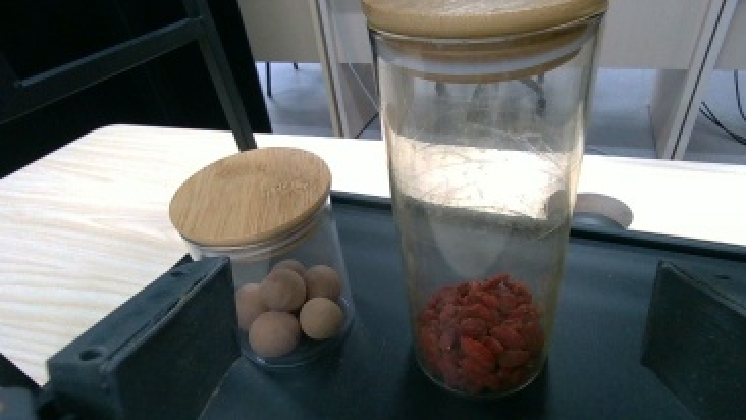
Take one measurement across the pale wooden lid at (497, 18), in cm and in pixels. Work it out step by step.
True span ~ 5.2 cm
Edge pixels: (367, 18), (581, 18)
Apparent span = 581 - 367 = 214 px
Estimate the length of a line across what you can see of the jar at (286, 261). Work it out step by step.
True span ~ 10.3 cm
Edge pixels: (230, 158), (332, 347)
Apparent span = sqrt((332 - 230)**2 + (347 - 158)**2) = 215 px
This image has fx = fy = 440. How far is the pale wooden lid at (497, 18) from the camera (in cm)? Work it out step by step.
Distance = focal length * true span / apparent span = 440 * 5.2 / 214 = 10.7 cm
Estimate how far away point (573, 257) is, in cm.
25.8
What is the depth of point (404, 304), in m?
0.245
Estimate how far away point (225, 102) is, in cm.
30.4
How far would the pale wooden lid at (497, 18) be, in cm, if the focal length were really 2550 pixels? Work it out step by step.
Distance = focal length * true span / apparent span = 2550 * 5.2 / 214 = 62.0 cm
